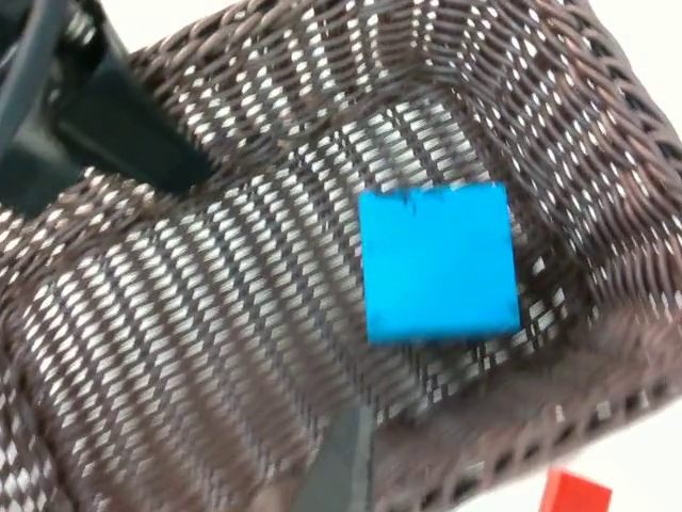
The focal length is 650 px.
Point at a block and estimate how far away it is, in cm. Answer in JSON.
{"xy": [437, 261], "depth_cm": 21.7}
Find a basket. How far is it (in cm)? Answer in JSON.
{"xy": [193, 321], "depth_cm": 34.4}
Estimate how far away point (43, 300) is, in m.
0.35
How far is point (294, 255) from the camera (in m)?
0.35
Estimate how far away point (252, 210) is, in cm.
35.9
